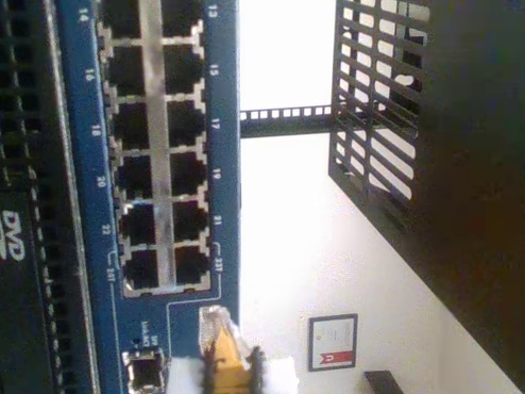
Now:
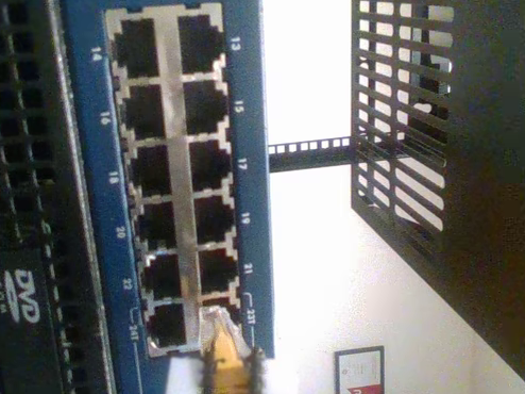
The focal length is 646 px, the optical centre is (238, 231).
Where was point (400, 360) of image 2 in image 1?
[372, 328]
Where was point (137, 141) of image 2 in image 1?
[119, 97]
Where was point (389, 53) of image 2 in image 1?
[371, 24]
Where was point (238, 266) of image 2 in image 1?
[208, 217]
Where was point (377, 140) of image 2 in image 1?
[358, 110]
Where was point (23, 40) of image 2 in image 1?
[17, 0]
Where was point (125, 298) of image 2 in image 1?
[104, 242]
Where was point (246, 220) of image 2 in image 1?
[217, 176]
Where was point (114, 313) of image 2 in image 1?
[93, 255]
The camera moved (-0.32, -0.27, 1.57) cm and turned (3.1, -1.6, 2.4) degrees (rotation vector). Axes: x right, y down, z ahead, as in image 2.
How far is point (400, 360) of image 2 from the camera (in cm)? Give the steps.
Same point in image 1: (372, 328)
Lens distortion: small
Without the rotation = (372, 328) rotated by (-3.1, 1.6, -2.4) degrees = (397, 359)
Disparity in x = 397 − 400 = -3 px, too small to triangulate
Depth by eye ≈ 288.7 cm
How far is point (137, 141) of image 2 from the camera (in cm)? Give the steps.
Same point in image 1: (119, 97)
Lens distortion: small
Without the rotation = (119, 97) rotated by (-3.1, 1.6, -2.4) degrees = (134, 138)
Disparity in x = 134 − 137 = -3 px, too small to triangulate
Depth by eye ≈ 14.9 cm
